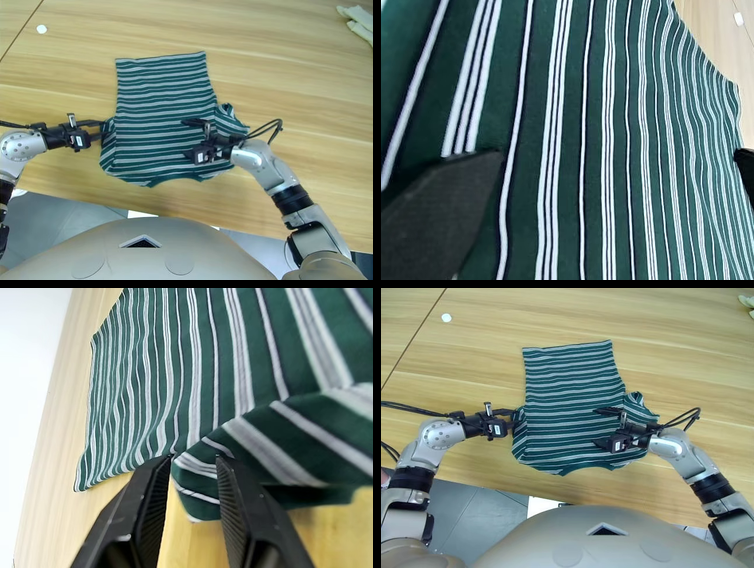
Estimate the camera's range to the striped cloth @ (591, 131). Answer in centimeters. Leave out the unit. 13.8
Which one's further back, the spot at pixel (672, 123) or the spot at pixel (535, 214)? spot at pixel (672, 123)
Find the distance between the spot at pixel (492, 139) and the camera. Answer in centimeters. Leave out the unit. 10.2
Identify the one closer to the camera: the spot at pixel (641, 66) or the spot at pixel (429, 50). spot at pixel (429, 50)
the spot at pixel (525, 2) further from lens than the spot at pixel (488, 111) yes
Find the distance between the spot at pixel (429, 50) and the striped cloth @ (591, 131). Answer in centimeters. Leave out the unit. 8.2
